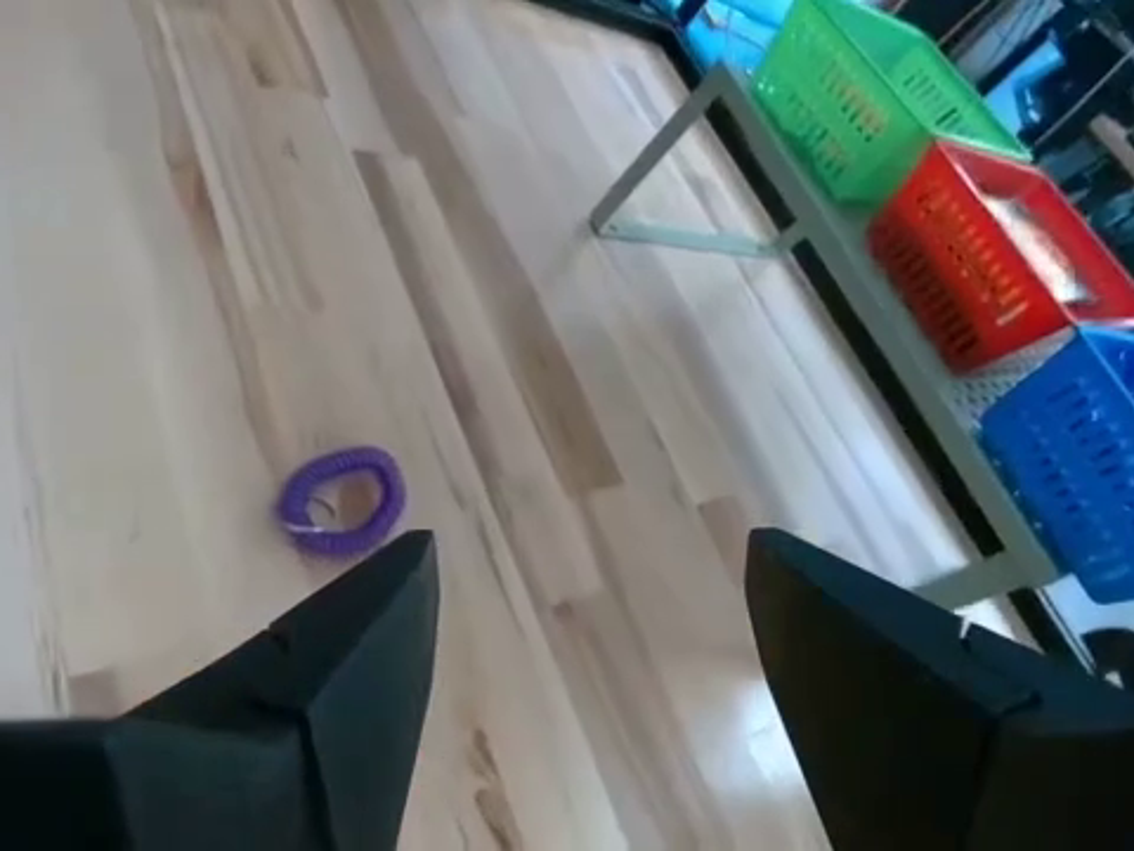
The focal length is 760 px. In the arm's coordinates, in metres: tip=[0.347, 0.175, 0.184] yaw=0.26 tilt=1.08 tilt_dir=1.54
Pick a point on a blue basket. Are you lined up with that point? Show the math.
Blue basket: at (1130, 528)
Spot straight below the gripper: (282, 794)
Error right in the image ≈ 0.270 m
Error up in the image ≈ 0.094 m
Image right, in the arm's axes = (cos(yaw), sin(yaw)) = (cos(0.26), sin(0.26)) = (0.966, 0.257)
Image up, in the arm's axes = (-sin(yaw), cos(yaw)) = (-0.257, 0.966)
Move = error right * image right + error up * image up = 0.270 * (0.966, 0.257) + 0.094 * (-0.257, 0.966) = (0.237, 0.160) m
New position = tip + move = (0.347, 0.175) + (0.237, 0.160) = (0.584, 0.335) m
Distance to move = sqrt(0.237^2 + 0.160^2) = 0.286 m
Lined up (within 0.02 m)? 0.286 >= 0.02, so no
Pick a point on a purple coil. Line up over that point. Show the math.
Purple coil: at (365, 459)
Spot straight below the gripper: (282, 794)
Error right in the image ≈ 0.006 m
Error up in the image ≈ 0.129 m
Image right, in the arm's axes = (cos(yaw), sin(yaw)) = (cos(0.26), sin(0.26)) = (0.966, 0.257)
Image up, in the arm's axes = (-sin(yaw), cos(yaw)) = (-0.257, 0.966)
Move = error right * image right + error up * image up = 0.006 * (0.966, 0.257) + 0.129 * (-0.257, 0.966) = (-0.027, 0.126) m
New position = tip + move = (0.347, 0.175) + (-0.027, 0.126) = (0.320, 0.301) m
Distance to move = sqrt((-0.027)^2 + 0.126^2) = 0.129 m
Lined up to begin with (within 0.02 m)? 0.129 >= 0.02, so no
